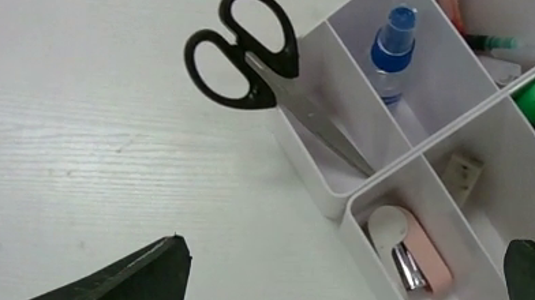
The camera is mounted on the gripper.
Explaining to a person looking back at the camera: is the blue-capped glue bottle located at x=392, y=51 on their right or left relative to the scissors located at x=270, y=71? Answer in JSON.
=> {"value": "left"}
If the scissors located at x=270, y=71 shifted slightly left in the frame, would the horizontal distance between the scissors located at x=270, y=71 and the blue-capped glue bottle located at x=392, y=51 shrink? Answer in JSON.
=> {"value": "no"}
